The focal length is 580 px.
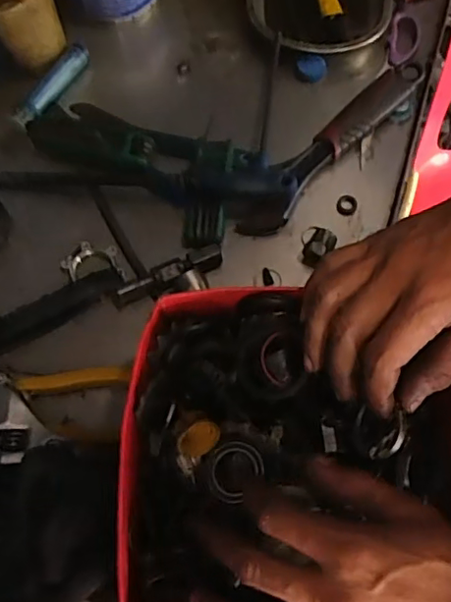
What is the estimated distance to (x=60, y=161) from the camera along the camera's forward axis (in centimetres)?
55.3

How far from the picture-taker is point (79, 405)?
1.596 ft

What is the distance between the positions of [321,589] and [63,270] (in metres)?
0.36

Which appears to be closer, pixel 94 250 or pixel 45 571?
pixel 45 571

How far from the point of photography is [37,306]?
0.49 meters

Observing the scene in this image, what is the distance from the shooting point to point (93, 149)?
55.0cm

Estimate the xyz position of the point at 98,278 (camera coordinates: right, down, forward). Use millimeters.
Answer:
(-107, -20, 508)

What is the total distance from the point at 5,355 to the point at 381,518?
338 millimetres

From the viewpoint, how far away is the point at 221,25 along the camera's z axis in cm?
64.0

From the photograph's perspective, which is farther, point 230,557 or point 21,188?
point 21,188

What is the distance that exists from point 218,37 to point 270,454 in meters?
0.47

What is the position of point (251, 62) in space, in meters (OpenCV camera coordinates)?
(0.028, -0.253, 0.610)

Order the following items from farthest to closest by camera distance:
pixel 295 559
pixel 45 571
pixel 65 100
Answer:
pixel 65 100, pixel 45 571, pixel 295 559

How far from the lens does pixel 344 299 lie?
327 mm

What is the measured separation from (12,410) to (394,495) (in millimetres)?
294

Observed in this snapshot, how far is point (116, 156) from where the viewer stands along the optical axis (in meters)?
0.55

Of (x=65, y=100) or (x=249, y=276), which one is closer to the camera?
(x=249, y=276)

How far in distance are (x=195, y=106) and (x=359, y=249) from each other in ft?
1.06

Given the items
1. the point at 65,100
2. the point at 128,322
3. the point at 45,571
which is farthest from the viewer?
the point at 65,100

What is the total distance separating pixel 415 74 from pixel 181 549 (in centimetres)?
48.2

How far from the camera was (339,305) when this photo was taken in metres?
0.33

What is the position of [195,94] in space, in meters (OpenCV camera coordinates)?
(-0.030, -0.216, 0.609)

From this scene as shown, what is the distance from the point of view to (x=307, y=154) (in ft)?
1.79
